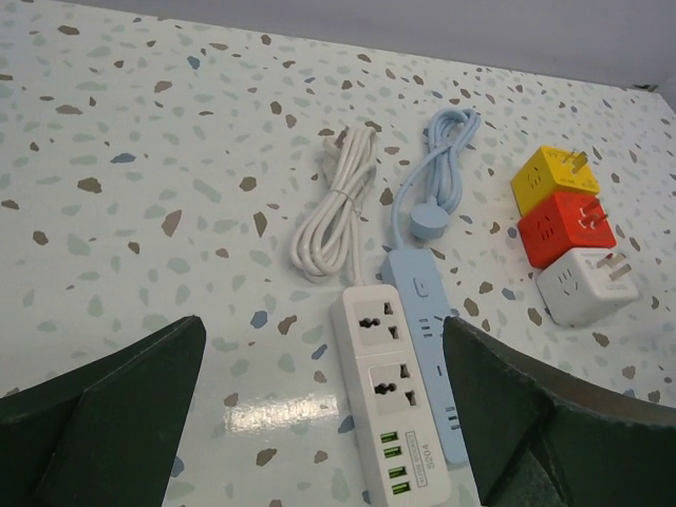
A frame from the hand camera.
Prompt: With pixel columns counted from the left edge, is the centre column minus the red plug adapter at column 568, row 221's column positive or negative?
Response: negative

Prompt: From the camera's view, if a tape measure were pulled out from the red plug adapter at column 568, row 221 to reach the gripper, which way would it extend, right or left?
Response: left

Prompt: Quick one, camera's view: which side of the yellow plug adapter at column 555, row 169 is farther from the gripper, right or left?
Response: right

